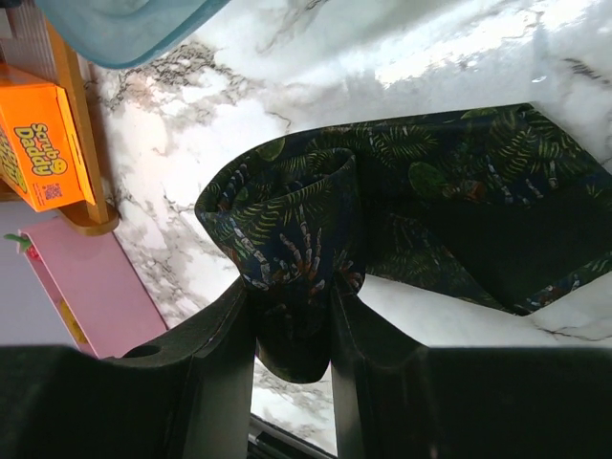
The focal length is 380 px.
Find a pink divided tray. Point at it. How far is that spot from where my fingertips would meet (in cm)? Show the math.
Where the fingertips would meet: pixel (292, 281), depth ≈ 14.9 cm
Pink divided tray: pixel (83, 270), depth ≈ 37.9 cm
Forward = object depth - fingertip depth = 37.9 - 14.9 = 23.0 cm
Right of the fingertips ≈ -22.3 cm
Down from the fingertips ≈ 1.8 cm
Straight-line distance = √(forward² + right² + down²) = √(23.0² + (-22.3)² + 1.8²) = 32.1 cm
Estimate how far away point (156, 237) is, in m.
0.347
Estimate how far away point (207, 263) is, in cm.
30.3
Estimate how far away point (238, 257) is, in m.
0.113
